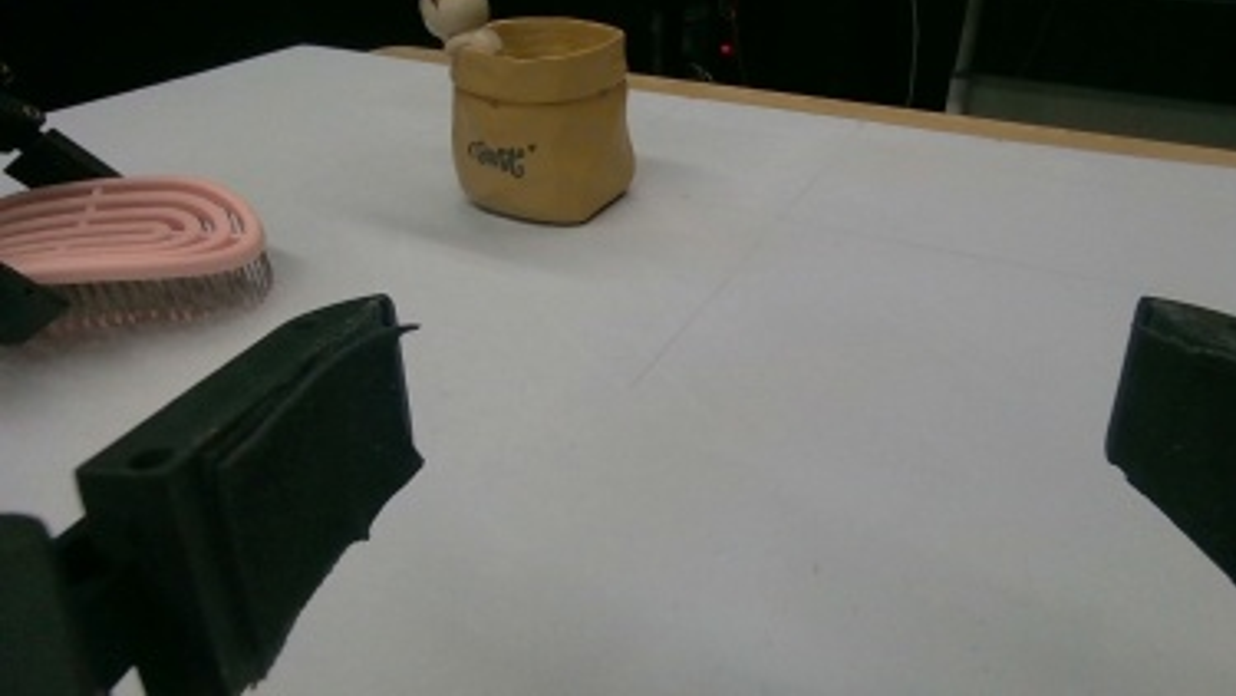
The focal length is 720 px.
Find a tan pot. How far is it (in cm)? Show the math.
Position in the image: (542, 136)
Opposite edges: (453, 120), (624, 120)
Size in pixels = 624 - 453 = 171 px
Actual size ~ 7.6 cm
Depth = focal length * actual size / size in pixels = 720 * 7.6 / 171 = 32.0 cm
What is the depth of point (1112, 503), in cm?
18.8
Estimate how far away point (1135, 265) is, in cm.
29.1
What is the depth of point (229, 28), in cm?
123.0
